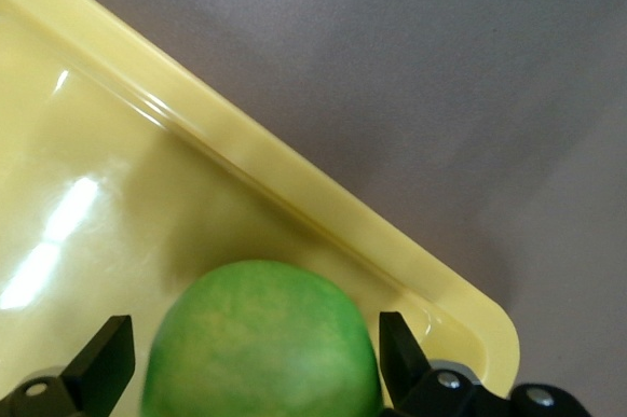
**Question:** Does the apple seen at (x=260, y=347) lie closer than 3 centimeters to the tips of the claw? Reply YES or NO.
**Answer:** NO

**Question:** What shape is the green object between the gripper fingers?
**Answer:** The green object is rounded, with a dome-like top.

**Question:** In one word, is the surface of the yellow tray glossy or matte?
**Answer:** Glossy

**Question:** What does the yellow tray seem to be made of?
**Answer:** The yellow tray seems to be made of plastic.

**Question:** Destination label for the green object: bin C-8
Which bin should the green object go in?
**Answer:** The green object should go in bin C-8.

